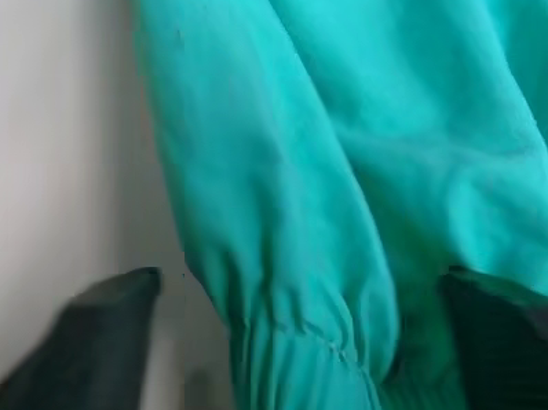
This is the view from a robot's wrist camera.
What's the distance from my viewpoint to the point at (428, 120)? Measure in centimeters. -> Somewhere near 12.0 cm.
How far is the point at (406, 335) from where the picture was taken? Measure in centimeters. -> I'd estimate 9.9 cm.
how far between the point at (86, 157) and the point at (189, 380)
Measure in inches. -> Approximately 1.9 in.
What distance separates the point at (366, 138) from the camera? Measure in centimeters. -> Maybe 11.5 cm.
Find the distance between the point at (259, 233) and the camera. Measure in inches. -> Maybe 3.6 in.
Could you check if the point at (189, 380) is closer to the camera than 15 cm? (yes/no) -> yes
